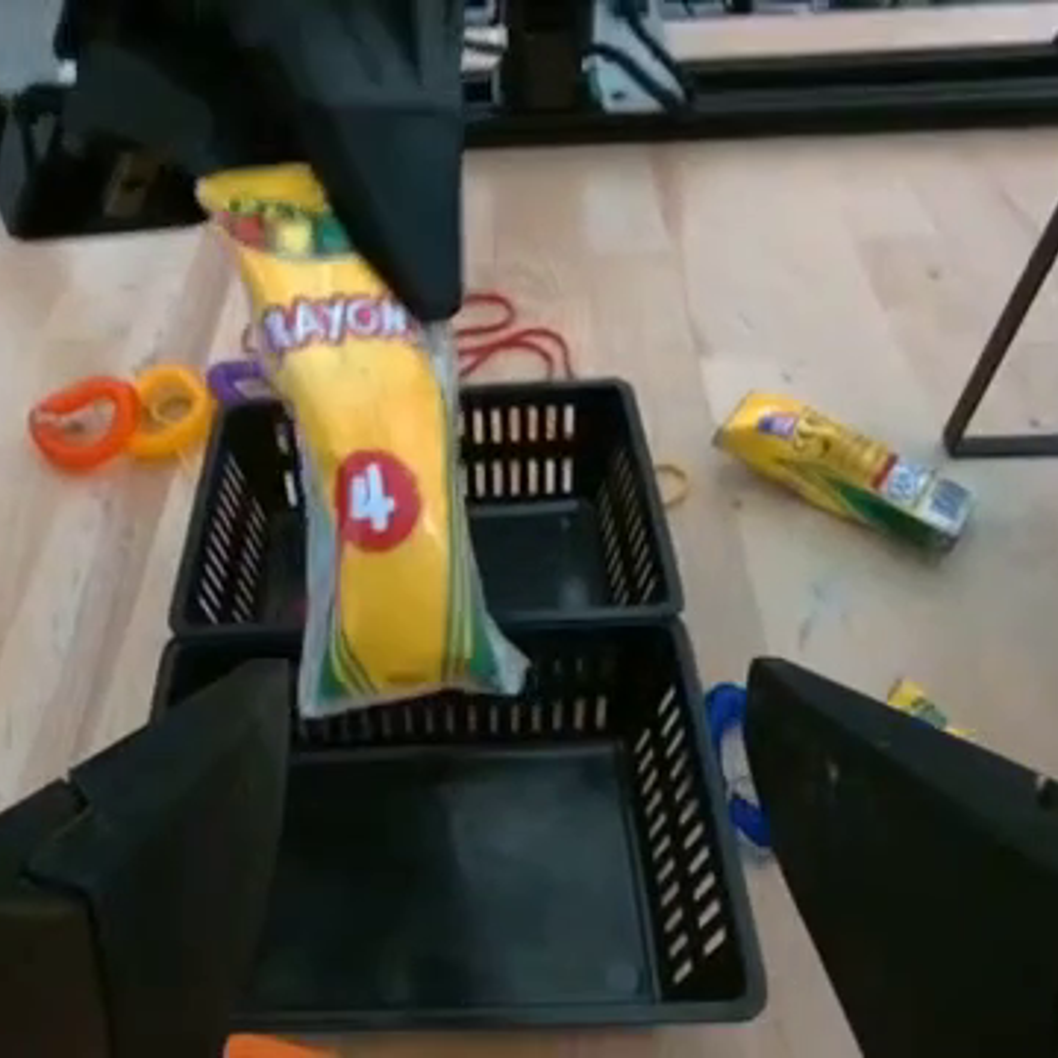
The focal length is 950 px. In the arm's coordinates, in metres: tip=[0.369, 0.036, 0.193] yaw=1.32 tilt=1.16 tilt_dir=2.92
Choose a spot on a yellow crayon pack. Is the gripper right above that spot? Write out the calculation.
Yellow crayon pack: at (360, 504)
Going straight down, the gripper lands: below the image
Offset right in the image ~ -0.021 m
Offset up in the image ~ 0.043 m
Image right, in the arm's axes = (cos(yaw), sin(yaw)) = (cos(1.32), sin(1.32)) = (0.248, 0.969)
Image up, in the arm's axes = (-sin(yaw), cos(yaw)) = (-0.969, 0.248)
Move = offset right * image right + offset up * image up = -0.021 * (0.248, 0.969) + 0.043 * (-0.969, 0.248) = (-0.047, -0.010) m
New position = tip + move = (0.369, 0.036) + (-0.047, -0.010) = (0.322, 0.026) m
Length of the move = sqrt((-0.047)**2 + (-0.010)**2) = 0.048 m
Lined up (within 0.02 m)? 0.048 >= 0.02, so no
